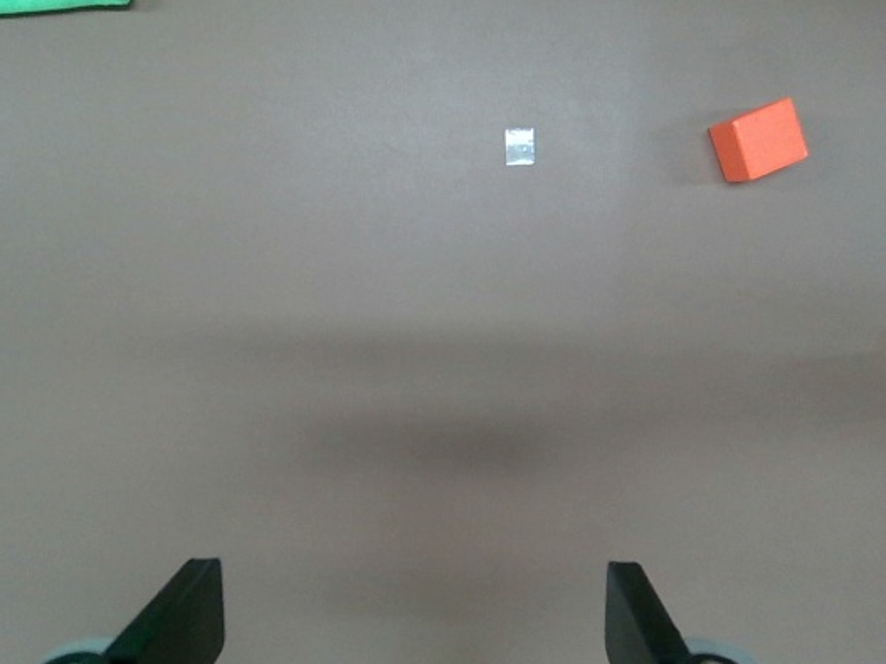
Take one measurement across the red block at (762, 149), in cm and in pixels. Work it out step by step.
Actual size ≈ 5.0 cm
Edge pixels: (748, 111), (771, 171)
Size in pixels = √((771 − 748)² + (171 − 111)²) = 64 px
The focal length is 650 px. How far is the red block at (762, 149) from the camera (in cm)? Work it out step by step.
Distance = focal length × actual size ÷ size in pixels = 650 × 5.0 ÷ 64 = 50.8 cm
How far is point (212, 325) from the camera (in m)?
0.57
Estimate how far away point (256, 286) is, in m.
0.57
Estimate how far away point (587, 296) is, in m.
0.57
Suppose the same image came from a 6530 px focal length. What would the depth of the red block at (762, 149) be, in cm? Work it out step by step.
Distance = focal length × actual size ÷ size in pixels = 6530 × 5.0 ÷ 64 = 510.2 cm
